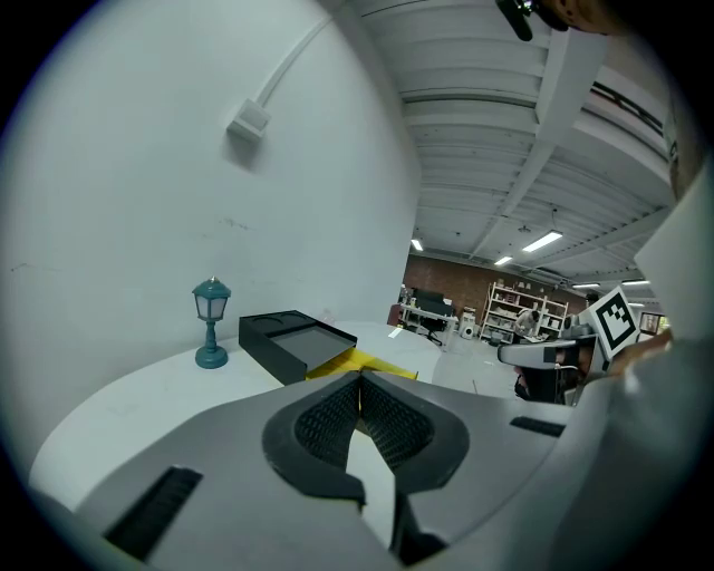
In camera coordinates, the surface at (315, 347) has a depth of 39 cm.
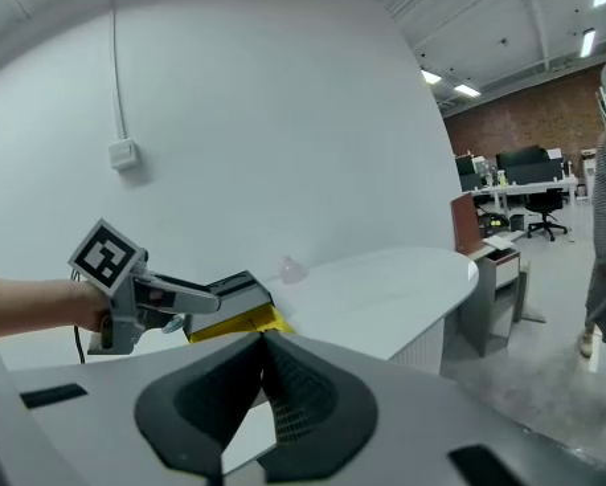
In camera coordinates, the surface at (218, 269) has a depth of 65 cm.
